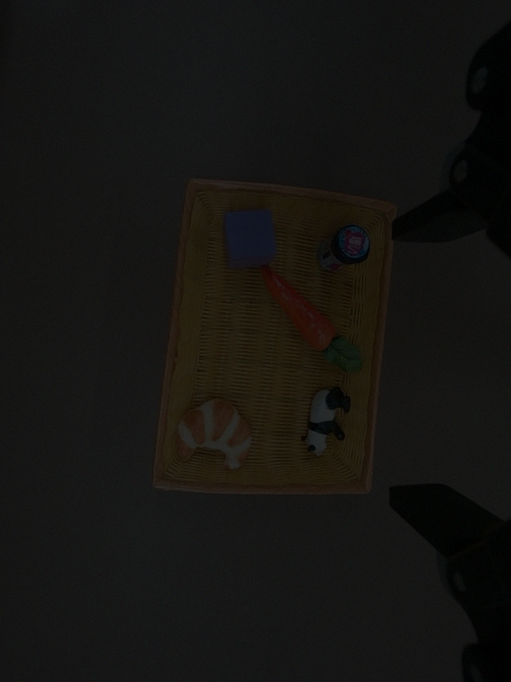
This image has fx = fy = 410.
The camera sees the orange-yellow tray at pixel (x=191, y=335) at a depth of 556 millimeters.
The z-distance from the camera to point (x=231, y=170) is 597 millimeters.
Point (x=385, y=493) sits 612 millimeters from the camera.
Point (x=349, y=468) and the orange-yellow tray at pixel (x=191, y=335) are 283 millimeters apart.
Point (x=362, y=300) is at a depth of 587 millimeters.
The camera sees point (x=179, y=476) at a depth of 523 millimeters.
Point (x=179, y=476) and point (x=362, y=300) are 342 millimeters apart.
